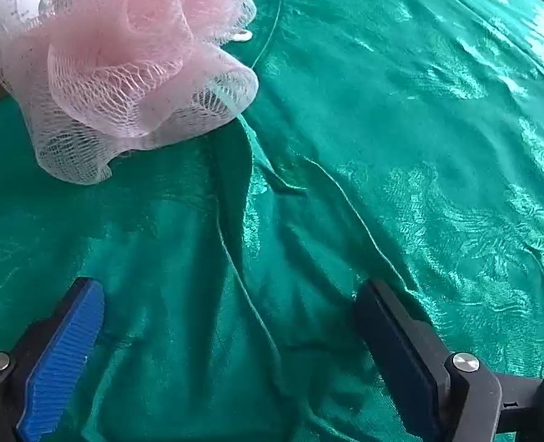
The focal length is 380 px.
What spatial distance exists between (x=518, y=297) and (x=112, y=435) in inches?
5.55

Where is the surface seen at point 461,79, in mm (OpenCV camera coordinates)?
(111, -77, 189)

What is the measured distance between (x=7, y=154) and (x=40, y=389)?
120 millimetres

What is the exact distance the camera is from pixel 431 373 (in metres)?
0.07

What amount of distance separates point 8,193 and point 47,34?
66mm

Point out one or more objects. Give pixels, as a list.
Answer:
- pink mesh puff (138, 45)

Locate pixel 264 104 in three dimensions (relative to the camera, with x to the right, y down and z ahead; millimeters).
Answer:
(-3, -50, 160)

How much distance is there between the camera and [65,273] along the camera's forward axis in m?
0.11

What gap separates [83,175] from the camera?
0.413ft

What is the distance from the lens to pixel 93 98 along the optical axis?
10.3cm

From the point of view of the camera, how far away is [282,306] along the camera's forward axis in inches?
4.49

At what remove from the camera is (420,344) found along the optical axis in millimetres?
82

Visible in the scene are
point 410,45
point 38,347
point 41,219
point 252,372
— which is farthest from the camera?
point 410,45

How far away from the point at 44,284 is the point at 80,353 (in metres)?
0.04

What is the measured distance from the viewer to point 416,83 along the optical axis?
0.594 ft

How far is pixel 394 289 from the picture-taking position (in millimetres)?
118

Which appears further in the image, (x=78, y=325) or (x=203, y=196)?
(x=203, y=196)

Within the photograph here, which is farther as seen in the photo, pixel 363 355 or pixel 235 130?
pixel 235 130
